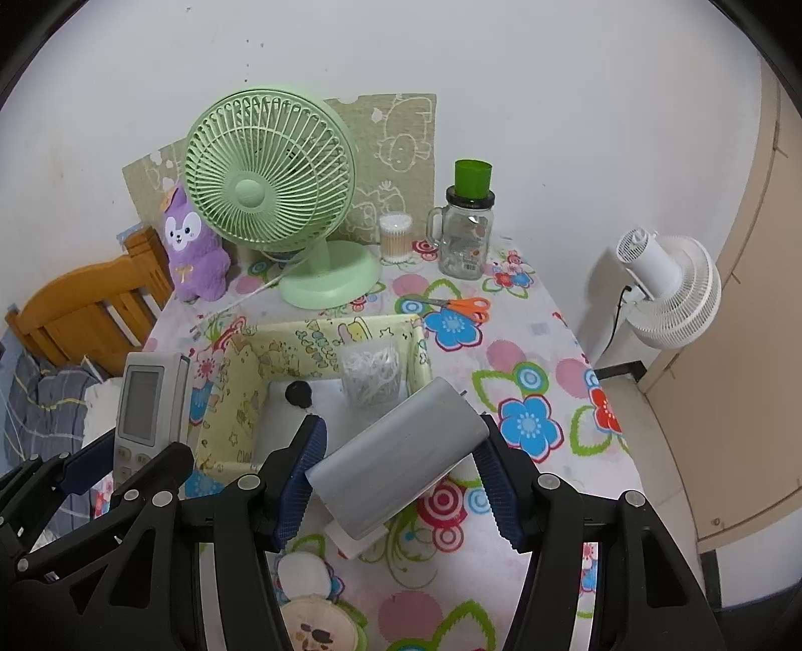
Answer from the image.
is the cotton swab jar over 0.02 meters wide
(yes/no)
yes
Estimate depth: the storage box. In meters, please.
~0.314 meters
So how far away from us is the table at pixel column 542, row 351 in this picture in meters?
~0.387 meters
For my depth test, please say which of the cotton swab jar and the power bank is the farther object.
the cotton swab jar
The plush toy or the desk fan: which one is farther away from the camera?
the plush toy
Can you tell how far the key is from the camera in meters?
~0.341 meters
